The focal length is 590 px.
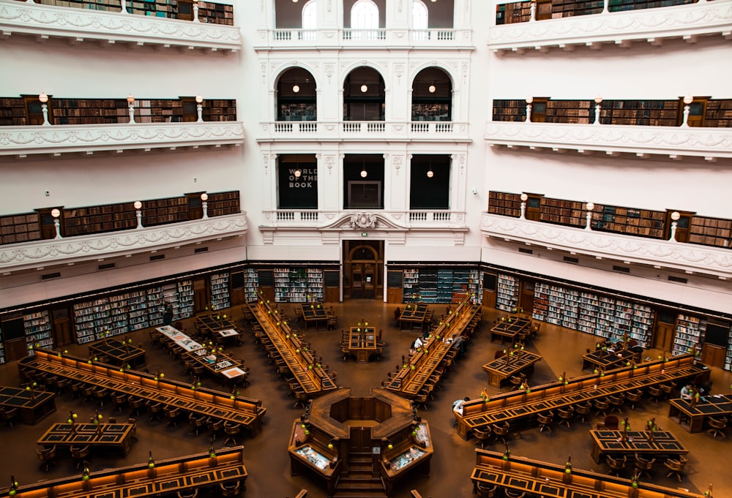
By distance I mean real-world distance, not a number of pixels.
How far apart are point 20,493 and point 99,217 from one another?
11.7 m

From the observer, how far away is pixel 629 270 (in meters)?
23.0

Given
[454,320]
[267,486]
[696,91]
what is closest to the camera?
[267,486]

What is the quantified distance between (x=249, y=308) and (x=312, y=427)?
33.7 feet

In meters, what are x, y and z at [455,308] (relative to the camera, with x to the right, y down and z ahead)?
(3.83, 2.56, 25.19)

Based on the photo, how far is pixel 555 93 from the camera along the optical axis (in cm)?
2414

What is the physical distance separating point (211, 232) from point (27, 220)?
22.9 ft

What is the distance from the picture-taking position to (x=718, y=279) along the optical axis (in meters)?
20.8

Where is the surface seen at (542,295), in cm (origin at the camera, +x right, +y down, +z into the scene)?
(768, 201, 2575)

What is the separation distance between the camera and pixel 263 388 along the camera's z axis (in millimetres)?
20062

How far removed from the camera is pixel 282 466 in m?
16.0

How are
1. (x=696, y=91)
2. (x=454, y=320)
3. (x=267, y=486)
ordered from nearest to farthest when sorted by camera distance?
(x=267, y=486), (x=696, y=91), (x=454, y=320)

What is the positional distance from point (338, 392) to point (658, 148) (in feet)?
46.0

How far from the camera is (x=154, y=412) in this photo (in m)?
17.7

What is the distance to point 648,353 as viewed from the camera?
22.7 meters

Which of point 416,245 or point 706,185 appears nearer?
point 706,185

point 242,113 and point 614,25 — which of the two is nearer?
point 614,25

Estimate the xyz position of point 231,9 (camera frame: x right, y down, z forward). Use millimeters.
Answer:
(-5706, -10199, 25062)

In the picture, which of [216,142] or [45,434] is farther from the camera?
[216,142]

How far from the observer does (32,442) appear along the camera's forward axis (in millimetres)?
16875

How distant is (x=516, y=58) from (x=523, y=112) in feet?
7.56

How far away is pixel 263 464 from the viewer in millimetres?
16047

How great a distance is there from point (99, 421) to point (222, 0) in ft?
57.1
